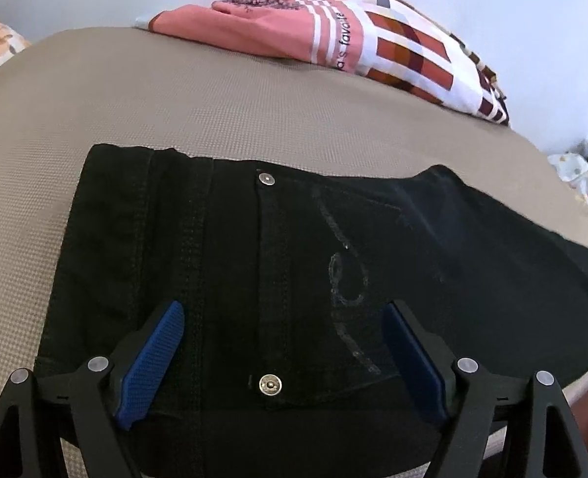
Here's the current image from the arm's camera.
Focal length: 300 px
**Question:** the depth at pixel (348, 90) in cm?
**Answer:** 37.7

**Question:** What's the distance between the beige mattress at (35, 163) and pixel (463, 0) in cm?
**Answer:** 81.0

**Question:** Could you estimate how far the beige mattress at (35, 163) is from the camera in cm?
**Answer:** 17.0

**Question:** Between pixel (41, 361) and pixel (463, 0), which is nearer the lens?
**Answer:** pixel (41, 361)

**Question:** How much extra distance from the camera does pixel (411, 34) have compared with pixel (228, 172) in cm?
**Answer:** 22.4

